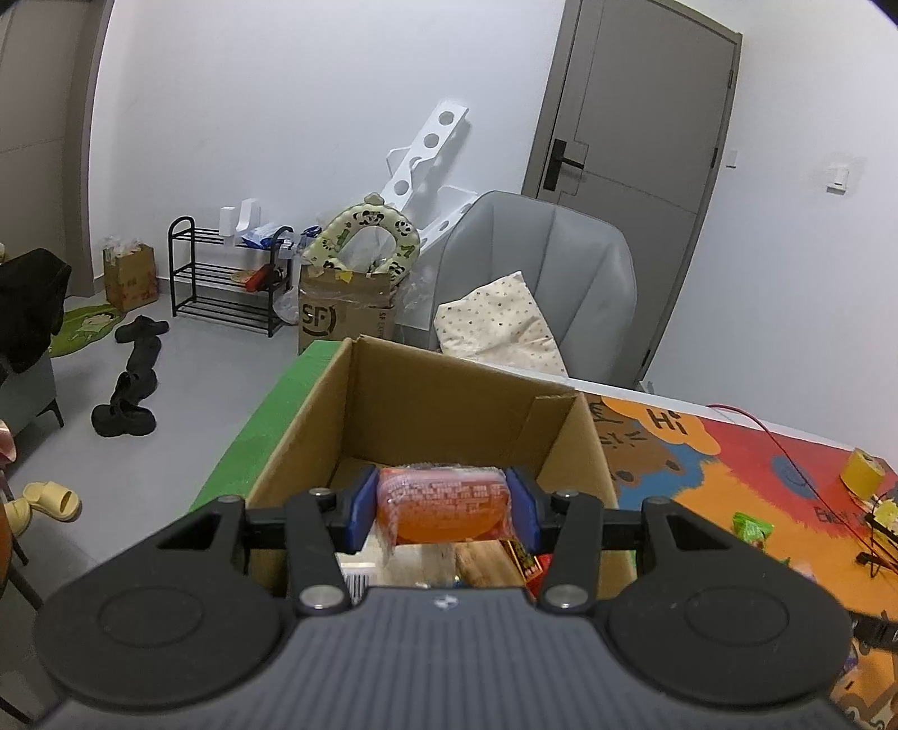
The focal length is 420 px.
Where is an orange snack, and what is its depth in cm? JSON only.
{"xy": [438, 503], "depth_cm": 12.9}
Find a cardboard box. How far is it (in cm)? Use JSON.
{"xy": [391, 404], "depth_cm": 28.1}
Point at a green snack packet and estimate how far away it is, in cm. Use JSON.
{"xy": [752, 530], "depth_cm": 27.7}
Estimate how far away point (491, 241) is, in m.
0.958
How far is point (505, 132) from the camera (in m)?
1.559
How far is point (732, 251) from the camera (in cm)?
138.6
